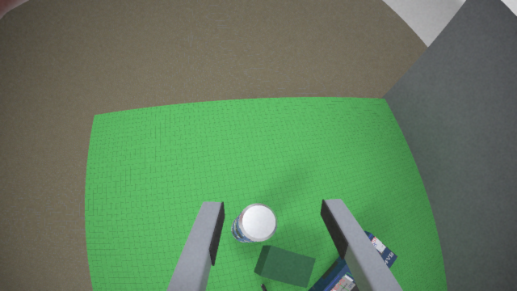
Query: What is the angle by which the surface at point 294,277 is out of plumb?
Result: 90°.
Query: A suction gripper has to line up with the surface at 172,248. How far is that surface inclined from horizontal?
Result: 0°.
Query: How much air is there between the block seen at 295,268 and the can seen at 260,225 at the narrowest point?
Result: 22 millimetres.
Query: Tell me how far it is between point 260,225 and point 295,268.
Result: 129 millimetres.
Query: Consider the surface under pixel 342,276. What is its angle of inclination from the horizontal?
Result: 19°.
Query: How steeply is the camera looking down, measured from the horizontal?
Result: 61°.
